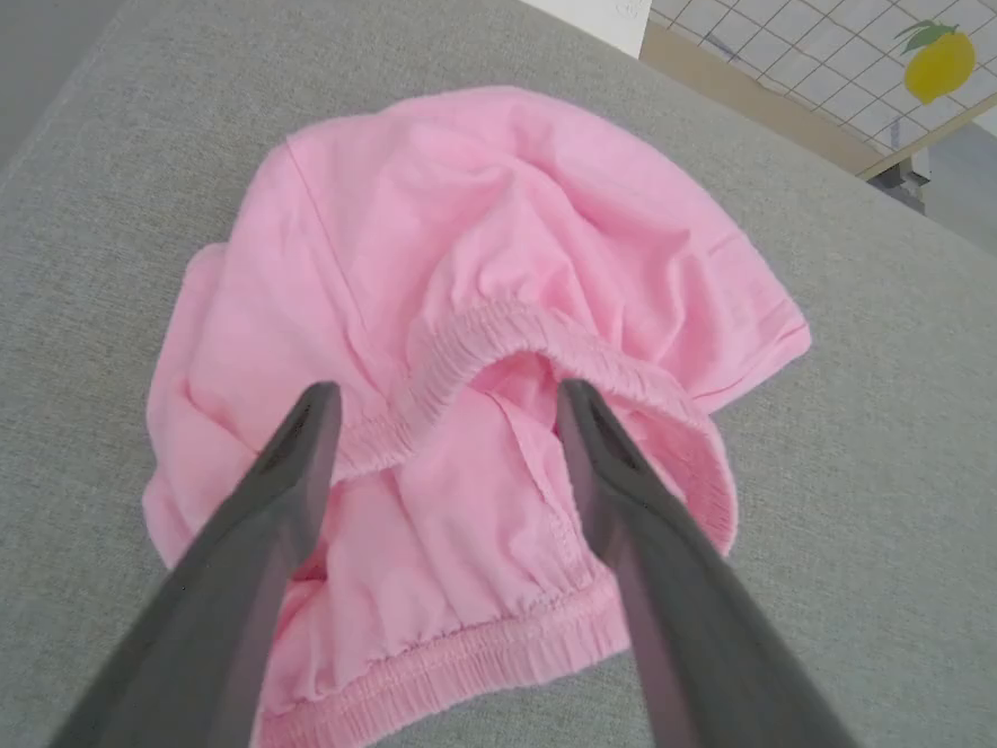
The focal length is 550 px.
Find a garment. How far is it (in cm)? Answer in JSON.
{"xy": [478, 252], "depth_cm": 16.3}
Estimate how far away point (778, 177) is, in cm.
27.3
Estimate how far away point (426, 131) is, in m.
0.175
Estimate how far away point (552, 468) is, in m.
0.155
